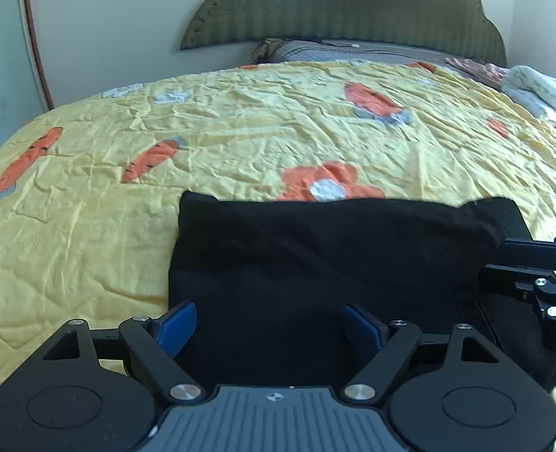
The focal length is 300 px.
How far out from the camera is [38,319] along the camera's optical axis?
0.160 m

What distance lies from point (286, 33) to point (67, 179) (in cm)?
127.3

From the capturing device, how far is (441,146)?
13.47 inches

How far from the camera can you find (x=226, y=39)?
3.784ft

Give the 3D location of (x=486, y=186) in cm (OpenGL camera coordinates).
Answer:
(24.0, 4.7, -27.9)

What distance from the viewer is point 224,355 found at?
142mm

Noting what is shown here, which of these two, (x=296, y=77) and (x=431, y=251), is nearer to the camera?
(x=431, y=251)

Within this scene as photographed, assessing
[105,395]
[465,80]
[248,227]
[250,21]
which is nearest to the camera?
[105,395]

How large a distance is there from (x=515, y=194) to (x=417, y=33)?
1.542m

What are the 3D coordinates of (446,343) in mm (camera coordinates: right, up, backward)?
(55, -38, -80)

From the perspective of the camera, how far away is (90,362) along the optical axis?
6.2cm

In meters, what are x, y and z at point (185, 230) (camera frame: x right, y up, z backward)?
(-0.064, -0.003, -0.200)

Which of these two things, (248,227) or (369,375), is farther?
(248,227)

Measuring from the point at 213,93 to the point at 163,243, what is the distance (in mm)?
361

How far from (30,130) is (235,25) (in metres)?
1.027

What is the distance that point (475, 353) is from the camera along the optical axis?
7.1 cm

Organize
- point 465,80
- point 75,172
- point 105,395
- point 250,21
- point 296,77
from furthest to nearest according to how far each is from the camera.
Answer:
point 250,21, point 465,80, point 296,77, point 75,172, point 105,395

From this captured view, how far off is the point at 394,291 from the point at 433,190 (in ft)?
0.509

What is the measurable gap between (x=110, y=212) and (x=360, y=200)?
0.728 feet

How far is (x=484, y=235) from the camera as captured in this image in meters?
0.177

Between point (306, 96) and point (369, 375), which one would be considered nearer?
point (369, 375)

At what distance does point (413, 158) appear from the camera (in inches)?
12.24

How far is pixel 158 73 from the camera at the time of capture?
1.201 metres
